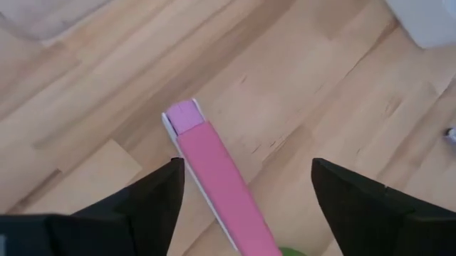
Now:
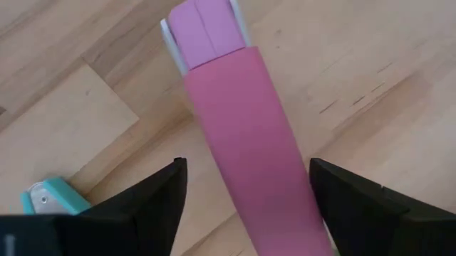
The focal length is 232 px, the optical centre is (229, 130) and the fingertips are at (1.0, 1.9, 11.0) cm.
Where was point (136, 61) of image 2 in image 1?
[141, 134]
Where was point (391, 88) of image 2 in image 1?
[290, 135]
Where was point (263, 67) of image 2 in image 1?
[212, 130]
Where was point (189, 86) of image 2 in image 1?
[177, 144]
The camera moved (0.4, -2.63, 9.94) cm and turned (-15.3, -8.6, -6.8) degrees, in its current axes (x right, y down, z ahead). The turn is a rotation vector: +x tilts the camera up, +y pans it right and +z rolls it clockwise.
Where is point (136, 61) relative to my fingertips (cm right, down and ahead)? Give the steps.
In image 1: (141, 134)
Lens distortion: small
With the camera's turn undone = (141, 134) rotated by (15.3, 8.6, 6.8) degrees = (180, 64)
Parallax in x = 180 − 136 = 44 px
Pixels from centre = 180 − 229 = -49 px
Depth = (focal length × move right − pixels from centre × move ahead) ÷ parallax = (232 × 0.4 − (-49) × 9.94) ÷ 44 = (92.8 − (-487.06)) ÷ 44 = 579.86 ÷ 44 = 13.2 cm
Right of the camera = (x − centre x) × depth ÷ focal length = (136 − 229) × 13.2 ÷ 232 = -5.3 cm
Down from the camera = (y − centre y) × depth ÷ focal length = (61 − 130) × 13.2 ÷ 232 = -3.9 cm
Offset = (right, down, depth) − fingertips = (-5.3, -3.9, 13.2) − (1.0, 1.9, 11.0) = (-6.3, -5.8, 2.2) cm
Between the fingers? no
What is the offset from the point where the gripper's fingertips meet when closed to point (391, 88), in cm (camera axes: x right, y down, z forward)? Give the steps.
In image 1: (290, 135)
Lens distortion: small
With the camera's turn undone = (290, 135) rotated by (15.3, 8.6, 6.8) degrees = (334, 81)
Parallax in x = 334 − 391 = -57 px
Pixels from centre = 334 − 229 = 105 px
Depth = (focal length × move right − pixels from centre × move ahead) ÷ parallax = (232 × 0.4 − 105 × 9.94) ÷ (-57) = (92.8 − 1043.7) ÷ (-57) = -950.9 ÷ (-57) = 16.7 cm
Right of the camera ≈ 11.9 cm
Down from the camera ≈ -3.0 cm
Offset = (right, down, depth) − fingertips = (11.9, -3.0, 16.7) − (1.0, 1.9, 11.0) = (10.9, -4.9, 5.7) cm
Between the fingers? no
